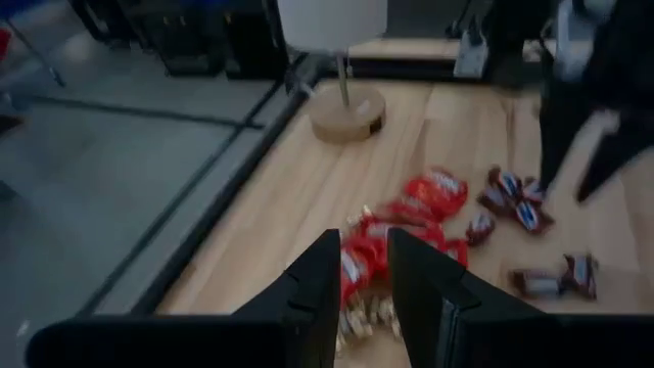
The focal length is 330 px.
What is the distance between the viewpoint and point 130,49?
3.532 meters

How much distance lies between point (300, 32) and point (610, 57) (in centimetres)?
34.4

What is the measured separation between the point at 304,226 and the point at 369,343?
0.596 feet

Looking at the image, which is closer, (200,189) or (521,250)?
(521,250)

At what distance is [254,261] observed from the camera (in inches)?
17.47

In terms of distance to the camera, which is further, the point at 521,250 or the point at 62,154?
the point at 62,154

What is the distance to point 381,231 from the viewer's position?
1.250 ft

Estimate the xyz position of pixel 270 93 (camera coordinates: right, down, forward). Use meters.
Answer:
(-0.431, -0.684, 2.420)

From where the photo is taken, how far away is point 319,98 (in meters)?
0.634

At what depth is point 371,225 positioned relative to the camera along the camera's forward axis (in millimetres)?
406

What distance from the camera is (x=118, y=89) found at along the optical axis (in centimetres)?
290.4

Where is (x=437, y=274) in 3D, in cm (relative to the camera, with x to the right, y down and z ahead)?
(2.4, 1.9, 7.2)

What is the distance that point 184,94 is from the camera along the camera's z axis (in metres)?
2.645

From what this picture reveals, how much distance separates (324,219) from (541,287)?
269 mm

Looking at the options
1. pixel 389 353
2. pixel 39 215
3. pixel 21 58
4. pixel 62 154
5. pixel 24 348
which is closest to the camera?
pixel 389 353

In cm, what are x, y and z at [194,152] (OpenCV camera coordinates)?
(-84.6, -21.5, 207.5)

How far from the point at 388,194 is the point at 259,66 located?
91.00 inches

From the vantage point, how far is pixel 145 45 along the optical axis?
3403 millimetres

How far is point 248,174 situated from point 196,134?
1853 millimetres

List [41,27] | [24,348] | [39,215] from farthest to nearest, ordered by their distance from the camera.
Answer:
[41,27]
[39,215]
[24,348]

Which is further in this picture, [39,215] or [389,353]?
[39,215]

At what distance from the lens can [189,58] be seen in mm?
2769

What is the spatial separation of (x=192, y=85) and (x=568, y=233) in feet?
9.407
